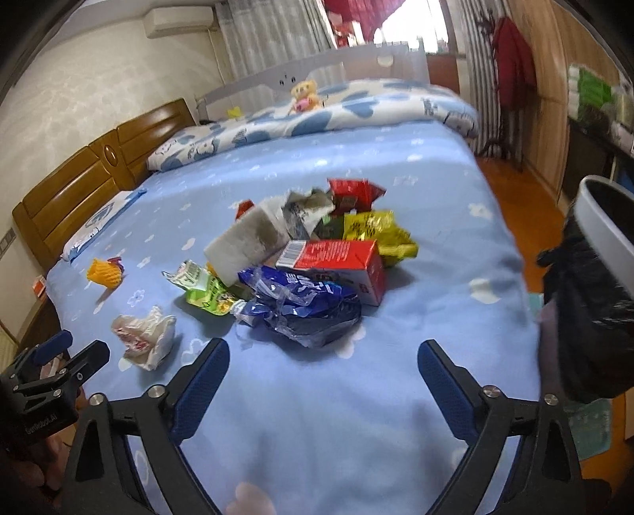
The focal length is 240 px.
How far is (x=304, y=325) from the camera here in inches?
6.63

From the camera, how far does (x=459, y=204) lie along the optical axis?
11.32 inches

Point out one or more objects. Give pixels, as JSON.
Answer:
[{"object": "black liner", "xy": [595, 278]}]

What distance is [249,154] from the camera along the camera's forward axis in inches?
35.35

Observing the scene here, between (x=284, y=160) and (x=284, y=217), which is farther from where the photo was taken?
(x=284, y=160)

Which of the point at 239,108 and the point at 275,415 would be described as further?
the point at 239,108

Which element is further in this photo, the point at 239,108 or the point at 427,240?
the point at 239,108

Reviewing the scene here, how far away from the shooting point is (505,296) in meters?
0.183

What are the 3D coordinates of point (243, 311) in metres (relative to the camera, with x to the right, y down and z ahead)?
(-0.065, 0.033, 0.197)

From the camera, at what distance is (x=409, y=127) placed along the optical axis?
678 millimetres

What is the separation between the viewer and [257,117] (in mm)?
1221

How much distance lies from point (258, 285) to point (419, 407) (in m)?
0.149

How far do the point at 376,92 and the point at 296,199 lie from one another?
1.065 metres

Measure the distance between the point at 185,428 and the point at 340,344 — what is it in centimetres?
13.3

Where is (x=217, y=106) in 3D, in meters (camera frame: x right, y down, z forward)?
(-0.868, -1.388, 1.576)

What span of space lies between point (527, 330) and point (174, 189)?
1157mm

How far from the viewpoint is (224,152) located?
1099mm

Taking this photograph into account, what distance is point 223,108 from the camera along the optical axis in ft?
5.155
